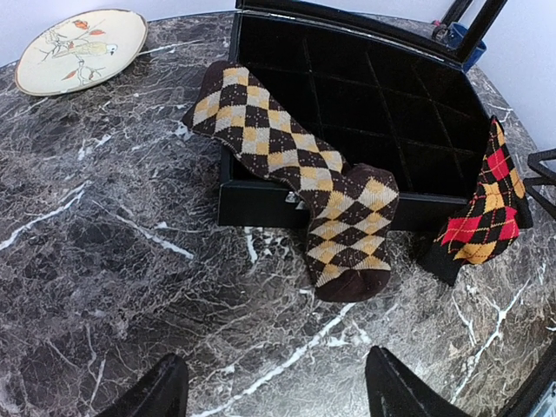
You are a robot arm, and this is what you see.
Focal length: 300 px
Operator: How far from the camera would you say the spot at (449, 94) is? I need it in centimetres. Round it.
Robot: About 38 cm from the camera.
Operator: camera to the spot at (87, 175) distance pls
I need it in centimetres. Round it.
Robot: The camera is 27 cm from the spot at (87, 175).
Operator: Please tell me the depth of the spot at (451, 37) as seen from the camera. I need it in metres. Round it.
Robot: Estimated at 0.44 m.
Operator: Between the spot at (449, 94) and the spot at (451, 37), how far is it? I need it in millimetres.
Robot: My estimate is 187 mm.
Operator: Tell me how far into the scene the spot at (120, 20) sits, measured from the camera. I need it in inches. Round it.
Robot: 14 in from the camera.
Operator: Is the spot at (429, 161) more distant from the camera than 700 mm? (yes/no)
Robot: no
